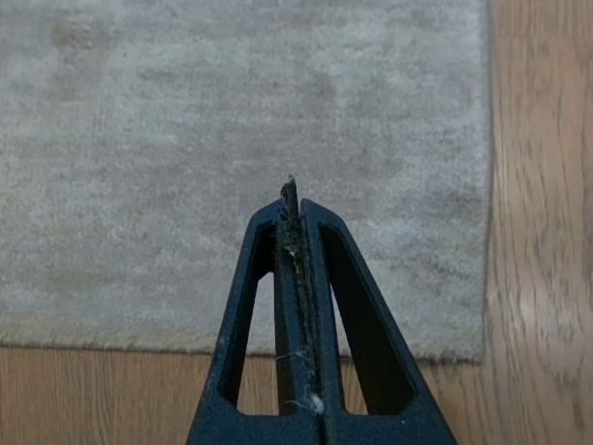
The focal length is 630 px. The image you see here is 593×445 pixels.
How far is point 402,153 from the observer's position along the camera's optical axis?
2.116 feet

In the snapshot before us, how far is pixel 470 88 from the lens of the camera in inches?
26.06

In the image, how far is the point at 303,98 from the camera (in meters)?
0.66

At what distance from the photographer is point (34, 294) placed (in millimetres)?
602

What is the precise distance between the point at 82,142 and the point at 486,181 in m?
0.41

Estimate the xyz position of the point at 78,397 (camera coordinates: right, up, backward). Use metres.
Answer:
(-0.216, -0.173, -0.592)

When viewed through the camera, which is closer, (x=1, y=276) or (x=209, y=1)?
(x=1, y=276)

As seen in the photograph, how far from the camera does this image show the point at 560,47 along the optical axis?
0.69m

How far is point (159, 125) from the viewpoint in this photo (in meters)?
0.64

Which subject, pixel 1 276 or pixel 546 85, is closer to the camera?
pixel 1 276

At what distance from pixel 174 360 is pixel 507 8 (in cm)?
50.6

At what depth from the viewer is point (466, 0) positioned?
0.68 metres

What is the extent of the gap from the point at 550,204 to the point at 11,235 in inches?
21.59

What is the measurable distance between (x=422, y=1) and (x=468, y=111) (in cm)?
12.9

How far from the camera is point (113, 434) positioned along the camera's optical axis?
586mm

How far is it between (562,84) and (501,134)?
0.08 metres

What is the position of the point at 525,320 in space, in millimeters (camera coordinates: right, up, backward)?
(222, -97, -627)

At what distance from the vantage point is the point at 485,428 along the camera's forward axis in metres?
0.60

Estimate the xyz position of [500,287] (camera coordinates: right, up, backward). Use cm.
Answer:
(20.0, -6.6, -63.3)

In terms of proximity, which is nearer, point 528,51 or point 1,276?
point 1,276

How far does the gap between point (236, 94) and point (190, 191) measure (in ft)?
0.37
